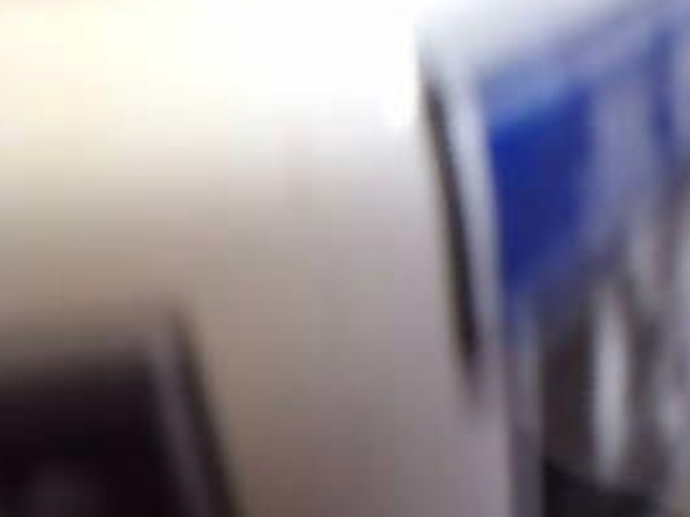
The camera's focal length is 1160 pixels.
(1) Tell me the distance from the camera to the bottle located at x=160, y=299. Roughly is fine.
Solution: Around 43 mm.
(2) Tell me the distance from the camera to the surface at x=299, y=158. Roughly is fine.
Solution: Around 45 mm.
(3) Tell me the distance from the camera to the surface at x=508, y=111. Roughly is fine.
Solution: Around 136 mm.
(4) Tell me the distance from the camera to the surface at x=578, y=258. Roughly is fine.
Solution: Around 152 mm.
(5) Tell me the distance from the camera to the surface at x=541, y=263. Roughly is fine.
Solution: Around 127 mm.
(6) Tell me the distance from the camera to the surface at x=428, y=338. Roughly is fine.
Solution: Around 48 mm.
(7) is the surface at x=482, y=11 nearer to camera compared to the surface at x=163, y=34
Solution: No.
